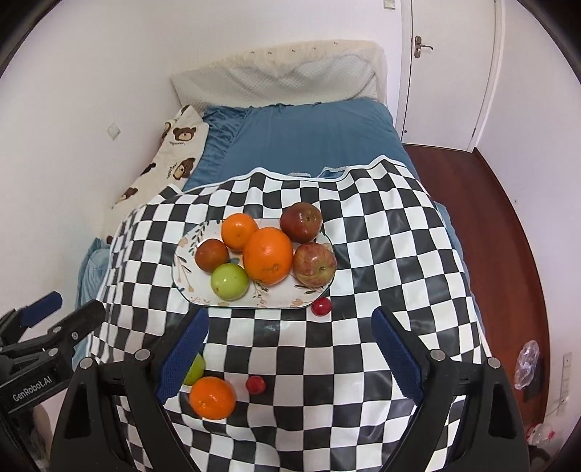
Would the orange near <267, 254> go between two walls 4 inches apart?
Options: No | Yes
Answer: Yes
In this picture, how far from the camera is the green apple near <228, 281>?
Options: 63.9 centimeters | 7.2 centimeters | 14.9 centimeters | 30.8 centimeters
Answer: 30.8 centimeters
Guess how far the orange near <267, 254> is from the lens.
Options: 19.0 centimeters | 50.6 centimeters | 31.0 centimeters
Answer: 31.0 centimeters
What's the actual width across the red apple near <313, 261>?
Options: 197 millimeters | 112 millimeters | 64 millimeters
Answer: 64 millimeters
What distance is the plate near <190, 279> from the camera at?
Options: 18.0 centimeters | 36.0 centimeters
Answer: 36.0 centimeters
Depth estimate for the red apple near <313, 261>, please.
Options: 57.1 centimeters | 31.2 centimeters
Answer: 31.2 centimeters
